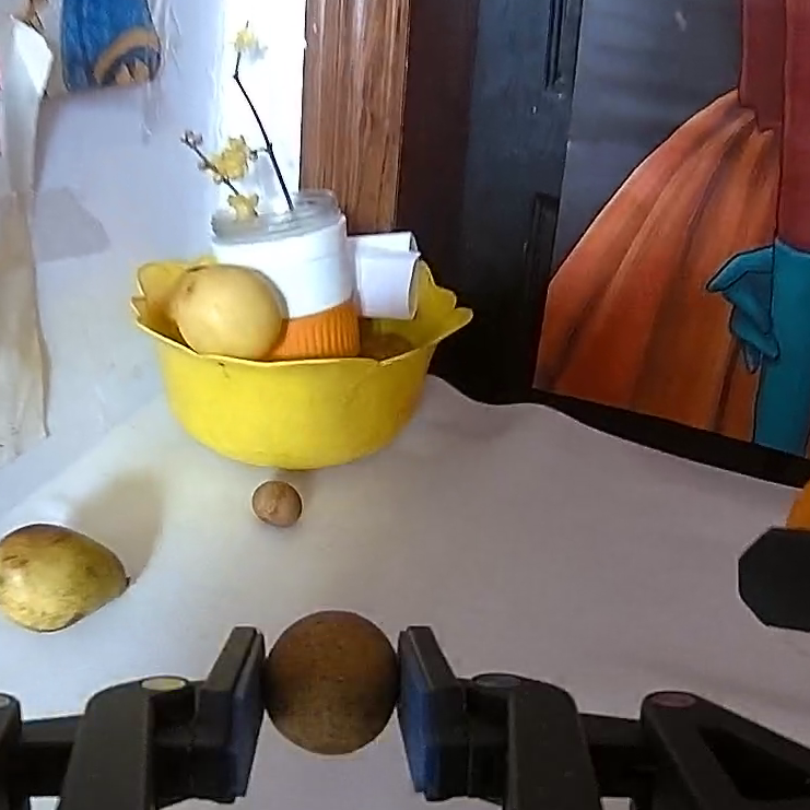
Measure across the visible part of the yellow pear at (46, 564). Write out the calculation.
Physical span ~ 5.2 cm
Edge pixels: (24, 527), (79, 620)
Span in the image = sqrt((79 - 24)**2 + (620 - 527)**2) = 108 px
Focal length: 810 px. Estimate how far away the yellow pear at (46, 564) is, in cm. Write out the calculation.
Distance = focal length * physical span / span in the image = 810 * 5.2 / 108 = 39.0 cm
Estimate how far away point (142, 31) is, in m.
0.467
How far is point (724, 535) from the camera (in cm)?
48.6
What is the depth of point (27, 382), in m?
0.465
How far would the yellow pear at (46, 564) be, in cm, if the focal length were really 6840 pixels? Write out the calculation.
Distance = focal length * physical span / span in the image = 6840 * 5.2 / 108 = 329.3 cm
